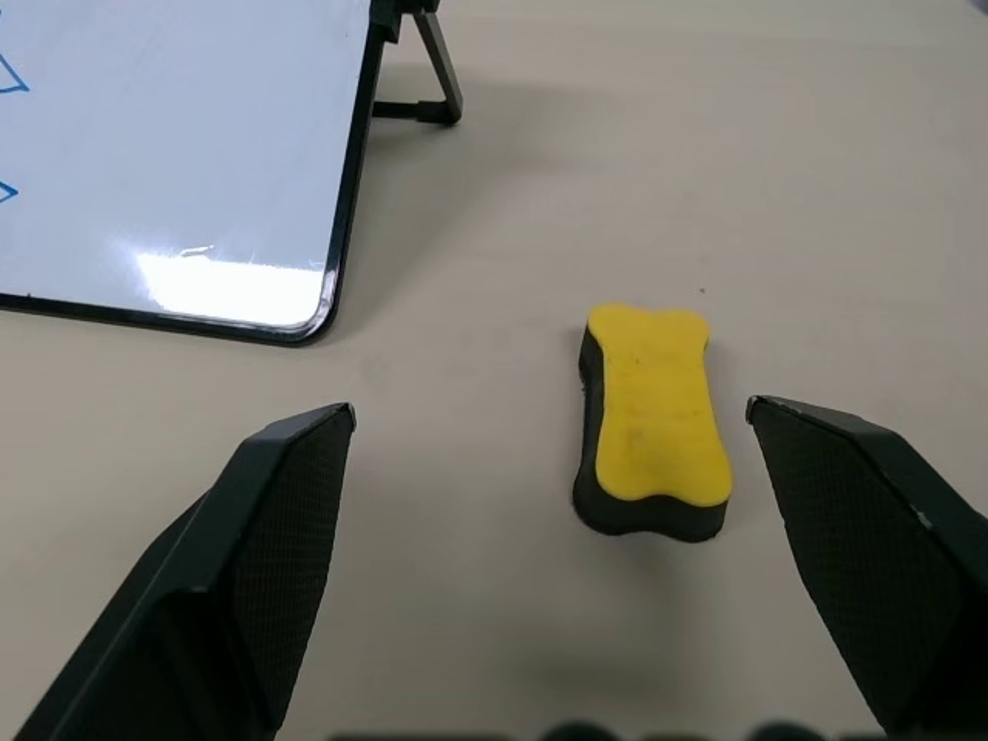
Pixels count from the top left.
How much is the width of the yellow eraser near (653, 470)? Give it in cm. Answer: 3.3 cm
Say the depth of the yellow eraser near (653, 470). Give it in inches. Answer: 5.8 in
